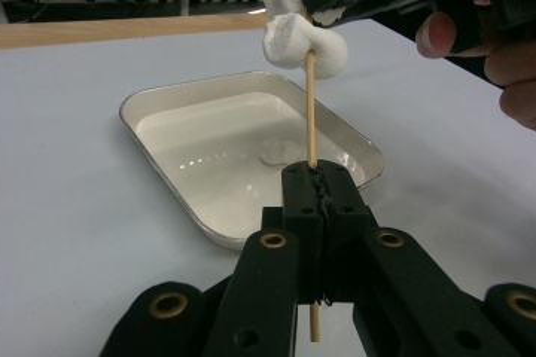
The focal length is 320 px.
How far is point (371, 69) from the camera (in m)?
0.401
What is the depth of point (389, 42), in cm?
48.6
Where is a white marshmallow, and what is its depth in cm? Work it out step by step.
Pixel: (294, 37)
Edges: (299, 66), (312, 25)
Apparent size = √((312 - 299)² + (66 - 25)²) = 43 px
Physical size ≈ 1.4 cm
Depth = focal length · physical size / apparent size = 320 · 1.4 / 43 = 10.4 cm
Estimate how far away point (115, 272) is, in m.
0.157
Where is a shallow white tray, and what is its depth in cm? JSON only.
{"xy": [201, 122], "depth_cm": 25.1}
